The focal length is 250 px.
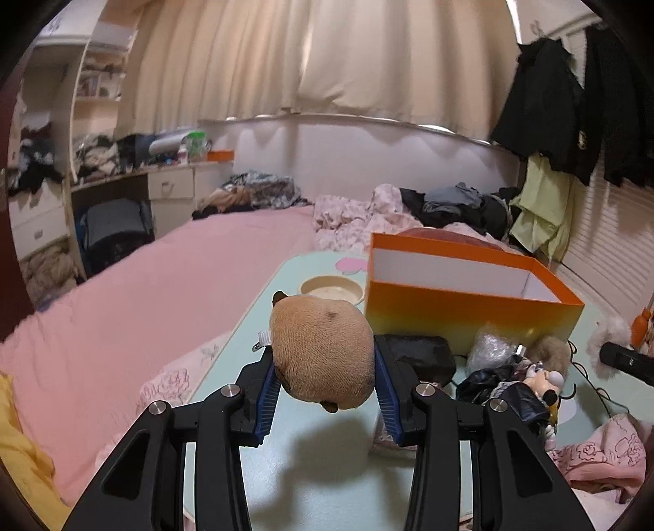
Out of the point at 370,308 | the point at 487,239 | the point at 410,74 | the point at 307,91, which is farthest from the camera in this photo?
the point at 307,91

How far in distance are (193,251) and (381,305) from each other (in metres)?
0.80

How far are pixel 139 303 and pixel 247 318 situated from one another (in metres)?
0.45

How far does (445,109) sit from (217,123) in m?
1.44

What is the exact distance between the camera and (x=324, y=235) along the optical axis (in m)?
0.92

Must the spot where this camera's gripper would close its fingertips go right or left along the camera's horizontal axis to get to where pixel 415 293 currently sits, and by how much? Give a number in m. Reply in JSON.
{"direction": "right", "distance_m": 0.066}

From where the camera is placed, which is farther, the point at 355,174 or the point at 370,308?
the point at 355,174

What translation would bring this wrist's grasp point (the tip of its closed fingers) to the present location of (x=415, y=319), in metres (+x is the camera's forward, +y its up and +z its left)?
(0.058, 0.003, -0.070)

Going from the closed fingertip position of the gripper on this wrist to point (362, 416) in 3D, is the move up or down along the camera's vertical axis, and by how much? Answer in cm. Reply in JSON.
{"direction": "down", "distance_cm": 5.9}

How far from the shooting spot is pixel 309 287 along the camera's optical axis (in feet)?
1.05

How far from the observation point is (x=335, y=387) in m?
0.09

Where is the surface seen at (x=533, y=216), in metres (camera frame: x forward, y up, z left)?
(0.881, 0.297, -0.989)

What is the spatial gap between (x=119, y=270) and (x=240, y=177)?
965mm

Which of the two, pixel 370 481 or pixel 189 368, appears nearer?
pixel 370 481

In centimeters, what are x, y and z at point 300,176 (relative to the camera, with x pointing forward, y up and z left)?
(144.4, 62.4, 16.3)

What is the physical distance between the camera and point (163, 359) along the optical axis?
0.36 m

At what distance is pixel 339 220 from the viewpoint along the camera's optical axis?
3.526 ft

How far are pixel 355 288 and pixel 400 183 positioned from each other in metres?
1.25

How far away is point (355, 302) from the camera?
0.29 metres

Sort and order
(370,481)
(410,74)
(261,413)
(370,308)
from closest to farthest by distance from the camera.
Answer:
(261,413) → (370,481) → (370,308) → (410,74)

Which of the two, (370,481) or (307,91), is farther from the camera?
(307,91)

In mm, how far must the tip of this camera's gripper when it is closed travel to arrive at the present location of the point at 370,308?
71

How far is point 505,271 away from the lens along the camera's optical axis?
278 mm

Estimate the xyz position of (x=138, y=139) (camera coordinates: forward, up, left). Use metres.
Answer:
(1.229, 1.010, 1.363)

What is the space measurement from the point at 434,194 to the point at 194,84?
1681mm

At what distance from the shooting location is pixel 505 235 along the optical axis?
1072 millimetres

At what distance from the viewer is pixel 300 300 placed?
0.11 metres
